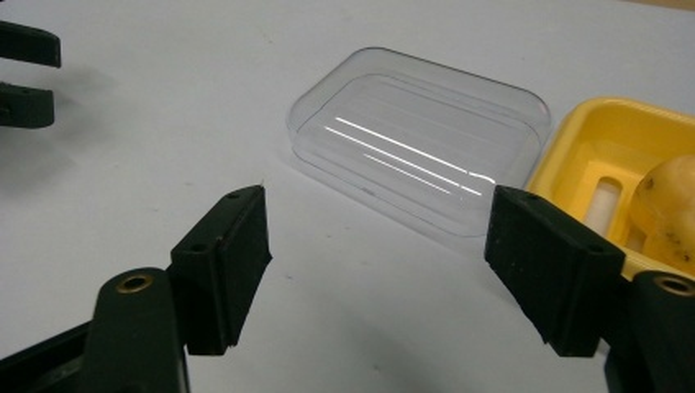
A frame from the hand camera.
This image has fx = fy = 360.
quick check: the potato at pixel 672,210 or the surface at 151,31 closer to cam?
=> the potato at pixel 672,210
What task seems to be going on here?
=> A gripper seems to be reaching toward items on a table, perhaps to pick one up.
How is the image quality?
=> A bit soft and grainy, with dull lighting
Who's closer to the camera, the surface at 504,89 or the surface at 135,233?
=> the surface at 135,233
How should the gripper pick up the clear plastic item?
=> Gently, by its edges
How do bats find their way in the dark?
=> Many bats make high-pitched calls and listen for the echoes.
